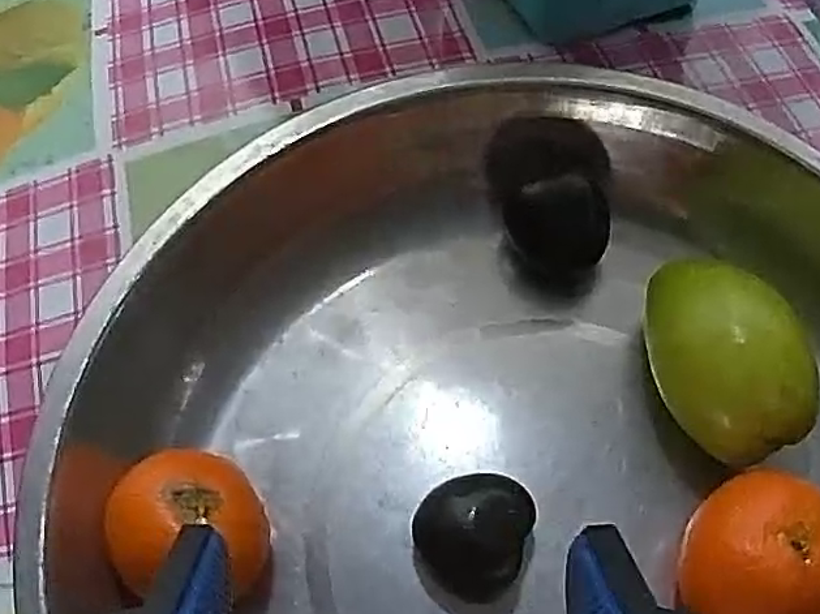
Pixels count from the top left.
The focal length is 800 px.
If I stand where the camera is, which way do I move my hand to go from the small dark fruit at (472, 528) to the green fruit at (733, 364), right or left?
Right.
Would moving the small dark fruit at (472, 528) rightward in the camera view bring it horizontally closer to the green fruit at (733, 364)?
Yes.
